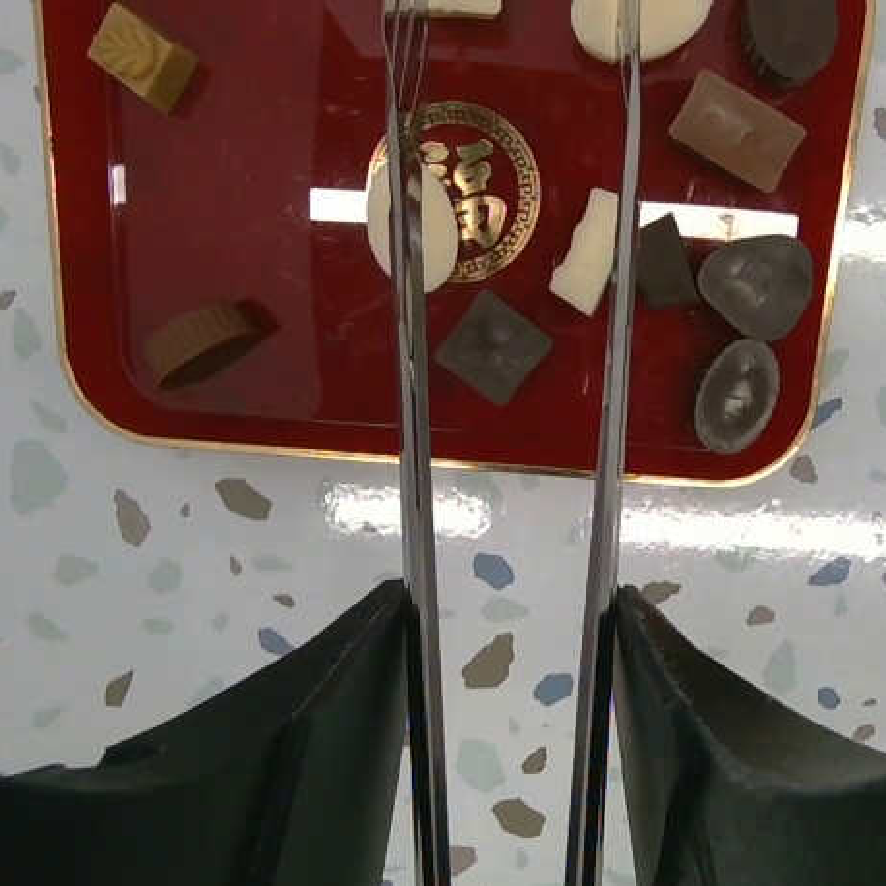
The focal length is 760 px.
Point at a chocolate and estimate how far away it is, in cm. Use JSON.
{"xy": [730, 126], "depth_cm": 21.8}
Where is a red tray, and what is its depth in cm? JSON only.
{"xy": [184, 211], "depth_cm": 24.4}
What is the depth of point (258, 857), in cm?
6.5
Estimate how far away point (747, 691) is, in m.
0.093
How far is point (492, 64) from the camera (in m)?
0.231
